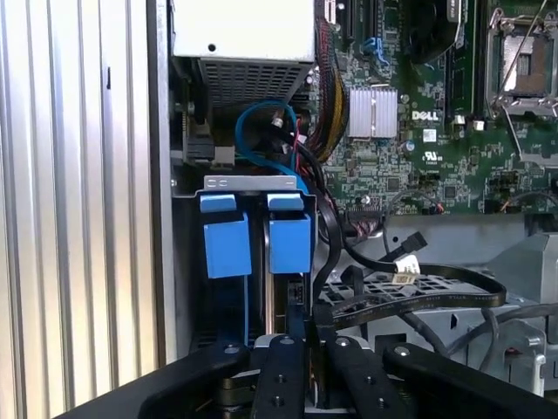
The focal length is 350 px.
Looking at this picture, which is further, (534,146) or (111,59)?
(534,146)

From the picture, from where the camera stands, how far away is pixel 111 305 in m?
0.307

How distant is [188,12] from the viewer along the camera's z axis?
0.475ft

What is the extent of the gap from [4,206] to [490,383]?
35.2cm

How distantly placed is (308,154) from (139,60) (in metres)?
0.185

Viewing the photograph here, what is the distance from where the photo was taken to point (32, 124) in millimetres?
287

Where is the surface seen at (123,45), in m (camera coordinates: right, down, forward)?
(-0.136, -0.145, 0.296)

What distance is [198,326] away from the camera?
0.269m

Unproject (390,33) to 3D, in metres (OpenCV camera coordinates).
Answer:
(0.098, -0.159, 0.303)

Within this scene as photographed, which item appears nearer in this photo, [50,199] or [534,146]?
[50,199]

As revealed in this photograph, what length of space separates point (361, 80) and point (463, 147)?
0.382 ft

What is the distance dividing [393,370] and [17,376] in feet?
1.125

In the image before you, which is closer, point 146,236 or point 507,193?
point 146,236

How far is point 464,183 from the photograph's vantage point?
12.86 inches

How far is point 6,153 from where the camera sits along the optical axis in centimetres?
28.5

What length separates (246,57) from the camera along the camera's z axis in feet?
0.489

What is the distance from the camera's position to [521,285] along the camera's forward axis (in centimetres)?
27.0
